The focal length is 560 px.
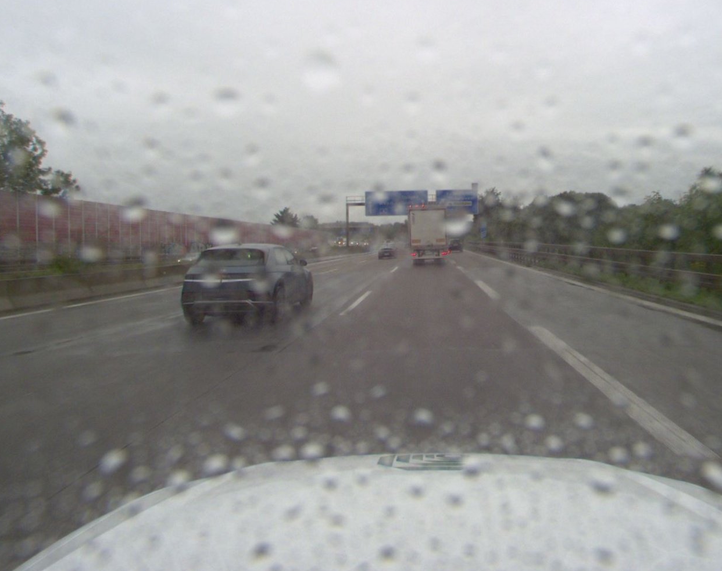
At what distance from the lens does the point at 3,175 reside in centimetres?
4267

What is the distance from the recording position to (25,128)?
45.7m

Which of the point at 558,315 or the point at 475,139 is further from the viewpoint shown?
the point at 475,139

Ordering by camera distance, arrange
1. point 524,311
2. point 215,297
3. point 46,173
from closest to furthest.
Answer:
point 215,297
point 524,311
point 46,173

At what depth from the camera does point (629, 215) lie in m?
28.3

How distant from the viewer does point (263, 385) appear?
6.47m

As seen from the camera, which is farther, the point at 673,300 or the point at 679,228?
the point at 679,228

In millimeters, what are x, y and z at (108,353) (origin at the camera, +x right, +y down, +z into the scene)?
(-3629, 958, 8852)

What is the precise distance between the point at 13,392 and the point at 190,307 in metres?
3.33

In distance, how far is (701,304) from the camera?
1141 centimetres

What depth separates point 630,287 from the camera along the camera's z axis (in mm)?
15833

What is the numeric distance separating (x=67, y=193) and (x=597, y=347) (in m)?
51.1

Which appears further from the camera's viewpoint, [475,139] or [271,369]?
[475,139]

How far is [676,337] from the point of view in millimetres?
8235

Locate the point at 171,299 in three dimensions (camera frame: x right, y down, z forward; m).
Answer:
(-3.02, 0.19, 9.65)

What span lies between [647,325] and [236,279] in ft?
23.8

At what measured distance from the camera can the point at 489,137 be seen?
250 ft

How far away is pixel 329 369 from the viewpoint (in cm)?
709

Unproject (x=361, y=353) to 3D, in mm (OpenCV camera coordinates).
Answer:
(68, 914, 7964)

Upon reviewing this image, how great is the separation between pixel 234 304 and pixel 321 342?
171 cm

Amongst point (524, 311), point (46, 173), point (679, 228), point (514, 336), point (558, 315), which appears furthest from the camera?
point (46, 173)

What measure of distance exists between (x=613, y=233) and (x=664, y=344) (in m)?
23.8

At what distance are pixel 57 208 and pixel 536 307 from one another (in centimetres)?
4722
